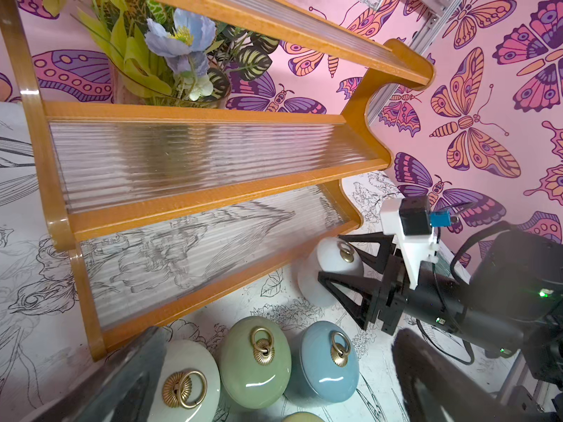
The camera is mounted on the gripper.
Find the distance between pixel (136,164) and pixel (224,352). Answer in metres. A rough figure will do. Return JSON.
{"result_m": 0.19}
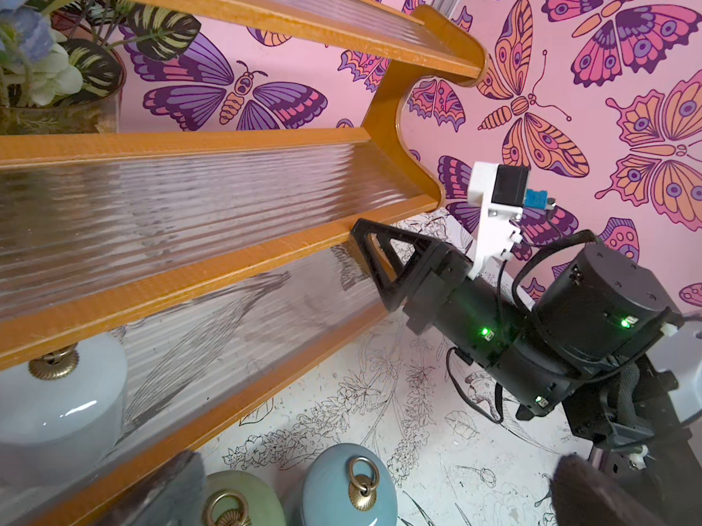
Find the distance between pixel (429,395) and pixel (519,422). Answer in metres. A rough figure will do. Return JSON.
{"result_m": 0.14}
